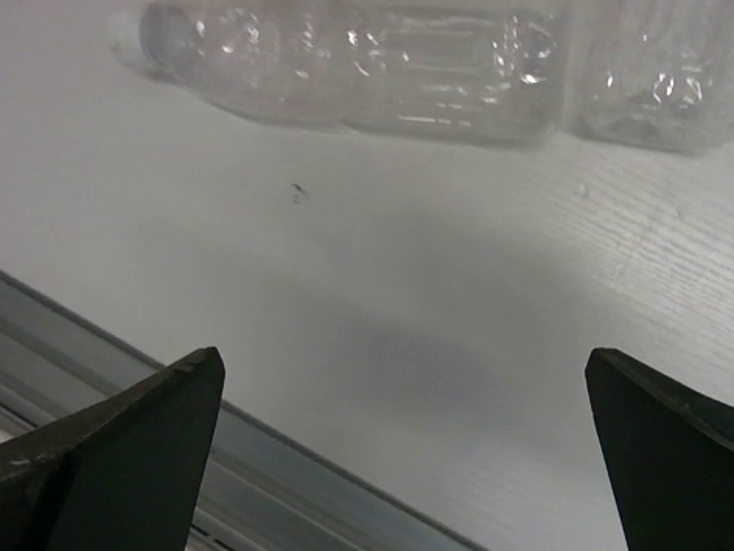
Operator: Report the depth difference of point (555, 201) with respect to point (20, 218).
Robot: -9.3 centimetres
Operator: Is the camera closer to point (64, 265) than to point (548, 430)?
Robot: no
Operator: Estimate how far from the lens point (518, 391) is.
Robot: 27.9 centimetres
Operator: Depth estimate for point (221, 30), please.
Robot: 27.5 centimetres
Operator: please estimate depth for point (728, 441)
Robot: 8.3 centimetres
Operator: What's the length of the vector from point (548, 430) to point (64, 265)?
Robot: 27.7 centimetres
